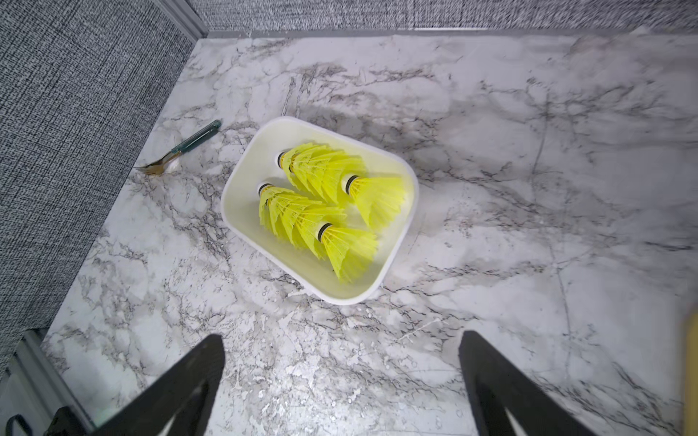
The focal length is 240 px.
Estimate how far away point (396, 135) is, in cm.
34.9
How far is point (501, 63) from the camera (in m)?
0.326
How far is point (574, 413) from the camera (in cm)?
21.5
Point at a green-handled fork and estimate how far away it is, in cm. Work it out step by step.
Location: (181, 151)
Edge pixels: (144, 173), (218, 129)
Size in pixels = √((218 - 144)² + (173 - 129)²) = 86 px
Real size ≈ 18.2 cm
Depth = focal length · real size / size in pixels = 240 · 18.2 / 86 = 50.8 cm
